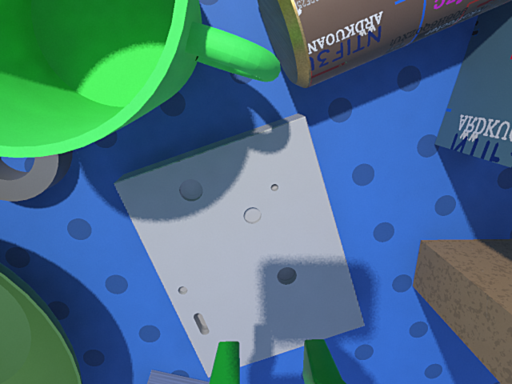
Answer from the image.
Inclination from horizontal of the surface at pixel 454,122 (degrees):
90°
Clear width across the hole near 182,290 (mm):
6 millimetres
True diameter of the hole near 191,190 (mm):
13 millimetres
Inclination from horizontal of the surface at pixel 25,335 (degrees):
0°
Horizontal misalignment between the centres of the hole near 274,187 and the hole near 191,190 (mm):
49 millimetres
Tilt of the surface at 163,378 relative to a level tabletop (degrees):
90°
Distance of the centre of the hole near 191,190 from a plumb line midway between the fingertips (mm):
59 millimetres
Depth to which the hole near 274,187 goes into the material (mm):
4 millimetres
